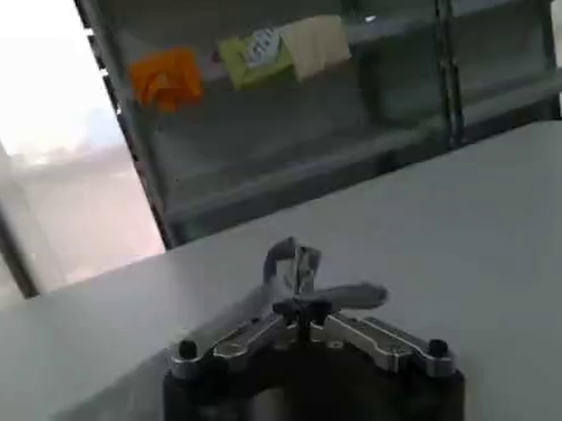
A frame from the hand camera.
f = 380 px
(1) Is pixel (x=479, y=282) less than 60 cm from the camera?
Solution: Yes
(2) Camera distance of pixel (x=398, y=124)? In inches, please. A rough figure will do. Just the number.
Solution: 57
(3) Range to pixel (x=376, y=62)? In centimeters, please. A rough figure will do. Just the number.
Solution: 146
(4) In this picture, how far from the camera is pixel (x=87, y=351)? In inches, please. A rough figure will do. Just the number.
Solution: 15
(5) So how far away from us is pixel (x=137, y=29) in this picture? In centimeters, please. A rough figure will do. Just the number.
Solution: 133
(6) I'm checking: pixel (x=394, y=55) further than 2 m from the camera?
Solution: No
